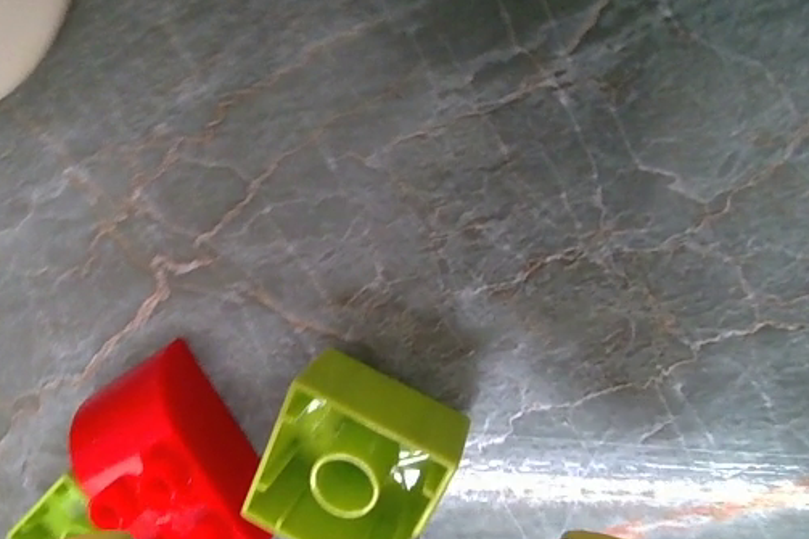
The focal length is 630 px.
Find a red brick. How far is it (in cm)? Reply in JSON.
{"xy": [164, 460], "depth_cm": 12.8}
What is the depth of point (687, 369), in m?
0.110
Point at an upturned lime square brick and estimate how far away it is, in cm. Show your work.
Pixel: (356, 469)
Edges: (275, 425), (435, 510)
Size in pixels = sqrt((435 - 275)**2 + (510 - 425)**2) = 181 px
Actual size ~ 3.2 cm
Depth = focal length * actual size / size in pixels = 630 * 3.2 / 181 = 11.1 cm
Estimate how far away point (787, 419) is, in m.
0.107
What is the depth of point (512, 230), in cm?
11.2
